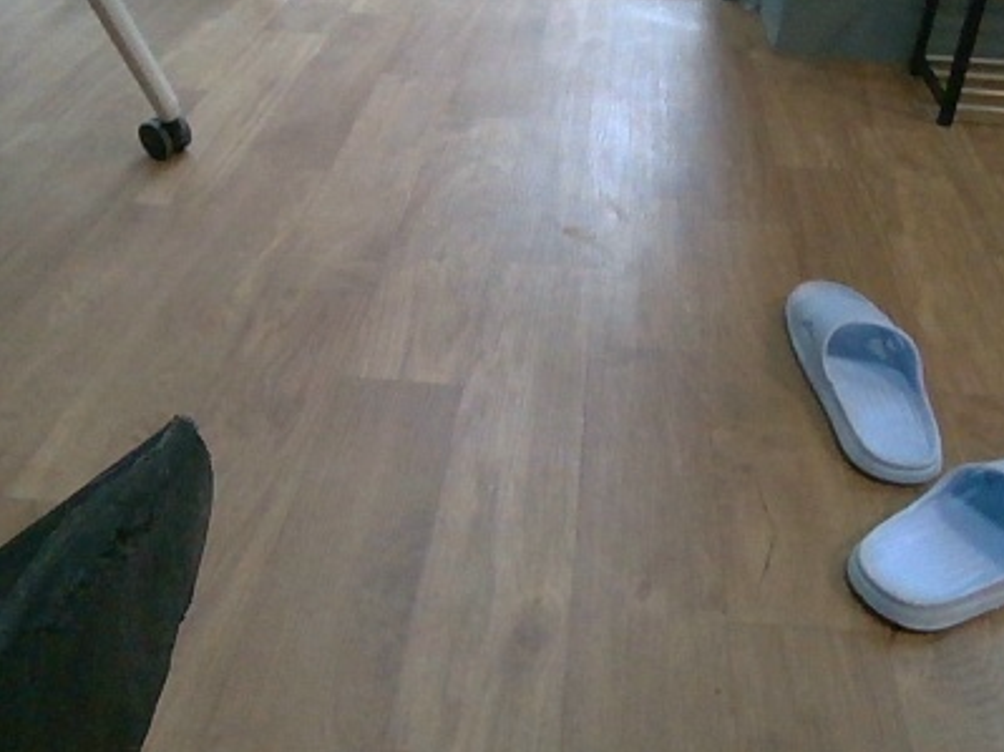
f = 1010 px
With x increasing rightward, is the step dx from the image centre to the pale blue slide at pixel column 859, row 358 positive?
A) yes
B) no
A)

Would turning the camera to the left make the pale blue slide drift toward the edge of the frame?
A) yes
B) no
A)

